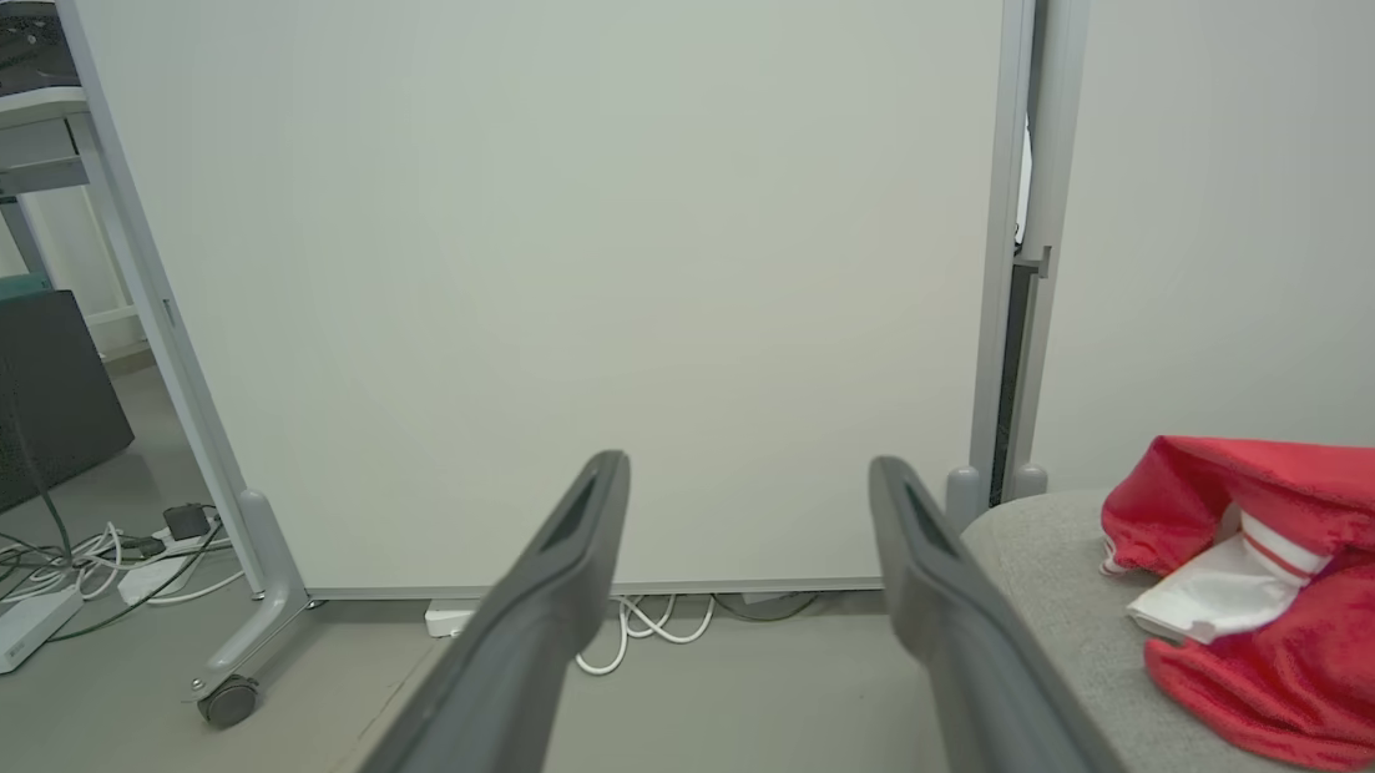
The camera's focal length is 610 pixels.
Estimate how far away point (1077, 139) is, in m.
0.591
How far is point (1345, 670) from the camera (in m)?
0.225
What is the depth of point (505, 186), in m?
0.643
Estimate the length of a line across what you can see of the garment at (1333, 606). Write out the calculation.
Actual size ≈ 13.4 cm
Opposite edges: (1320, 769), (1346, 448)
Size in the image = √((1346 − 1320)² + (769 − 448)²) = 322 px
